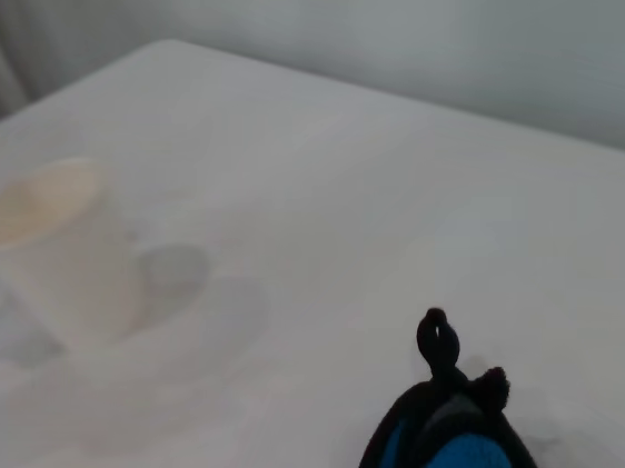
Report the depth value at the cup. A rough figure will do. roughly 30 cm
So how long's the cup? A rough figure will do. roughly 10 cm
